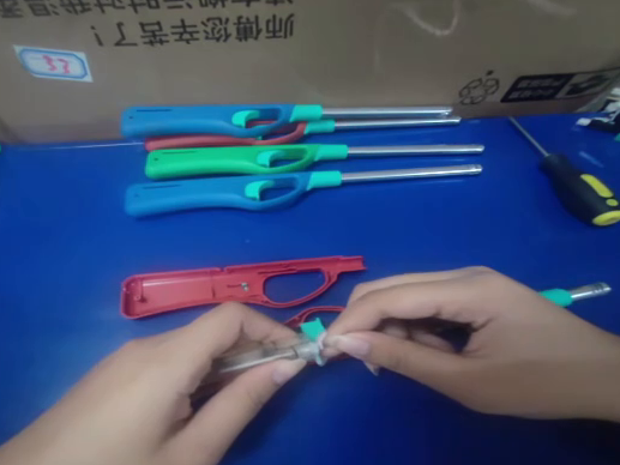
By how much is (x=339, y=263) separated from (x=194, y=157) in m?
0.16

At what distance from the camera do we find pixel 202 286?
229 mm

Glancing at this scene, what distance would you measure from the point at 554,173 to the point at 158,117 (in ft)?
0.99

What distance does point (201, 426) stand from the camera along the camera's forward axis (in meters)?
0.13

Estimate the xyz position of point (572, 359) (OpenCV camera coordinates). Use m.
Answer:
(0.099, 0.065, 0.154)

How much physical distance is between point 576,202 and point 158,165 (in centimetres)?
30.3

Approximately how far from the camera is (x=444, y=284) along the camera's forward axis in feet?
0.53

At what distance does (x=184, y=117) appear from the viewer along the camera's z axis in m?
0.30

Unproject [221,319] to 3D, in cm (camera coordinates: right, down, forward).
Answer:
(-3.7, 4.9, 15.4)

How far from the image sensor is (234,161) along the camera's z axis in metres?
0.30

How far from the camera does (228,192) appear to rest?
0.896 feet

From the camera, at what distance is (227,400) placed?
0.472ft

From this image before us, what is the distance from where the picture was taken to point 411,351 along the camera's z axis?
0.16 metres

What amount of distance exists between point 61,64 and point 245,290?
0.24m

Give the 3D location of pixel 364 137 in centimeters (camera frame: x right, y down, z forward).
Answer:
(4.3, -10.4, 34.6)

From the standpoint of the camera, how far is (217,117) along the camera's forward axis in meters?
0.30
